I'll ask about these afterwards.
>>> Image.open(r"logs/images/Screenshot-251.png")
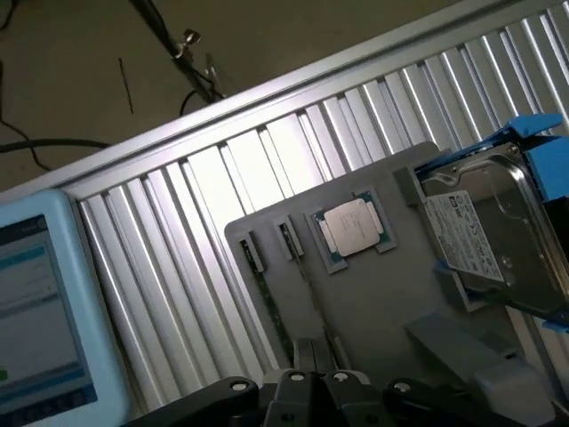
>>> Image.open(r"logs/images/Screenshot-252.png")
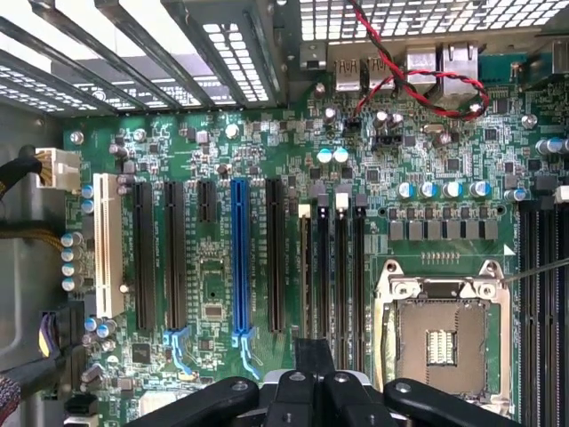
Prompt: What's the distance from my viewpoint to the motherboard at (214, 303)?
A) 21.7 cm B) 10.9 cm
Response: A)

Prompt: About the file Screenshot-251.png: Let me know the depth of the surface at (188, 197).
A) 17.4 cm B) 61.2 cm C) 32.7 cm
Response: C)

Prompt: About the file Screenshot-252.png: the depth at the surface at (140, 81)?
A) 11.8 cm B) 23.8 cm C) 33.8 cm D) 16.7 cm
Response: D)

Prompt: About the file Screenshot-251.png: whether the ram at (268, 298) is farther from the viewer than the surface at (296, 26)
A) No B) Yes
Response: A)

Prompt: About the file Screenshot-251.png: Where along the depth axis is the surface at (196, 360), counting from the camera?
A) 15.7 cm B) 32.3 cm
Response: B)

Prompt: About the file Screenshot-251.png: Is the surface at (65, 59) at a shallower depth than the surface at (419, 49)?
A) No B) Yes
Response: A)

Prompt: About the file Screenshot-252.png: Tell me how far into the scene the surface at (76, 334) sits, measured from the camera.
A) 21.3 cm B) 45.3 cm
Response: A)

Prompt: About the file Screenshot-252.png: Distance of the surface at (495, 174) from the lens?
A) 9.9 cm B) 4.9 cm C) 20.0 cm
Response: C)

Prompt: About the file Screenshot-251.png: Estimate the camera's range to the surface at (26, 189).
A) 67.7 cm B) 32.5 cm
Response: B)

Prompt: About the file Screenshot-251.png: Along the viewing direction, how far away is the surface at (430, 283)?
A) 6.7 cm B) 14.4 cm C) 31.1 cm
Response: C)

